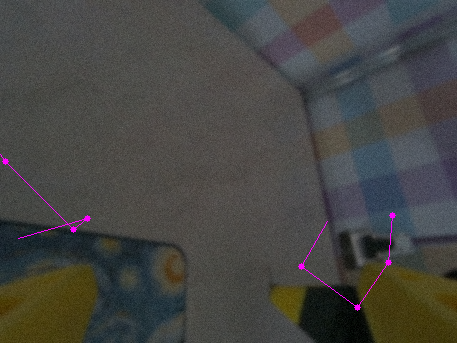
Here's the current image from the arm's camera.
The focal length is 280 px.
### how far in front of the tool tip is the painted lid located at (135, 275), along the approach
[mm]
66 mm

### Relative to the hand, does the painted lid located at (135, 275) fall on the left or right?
left

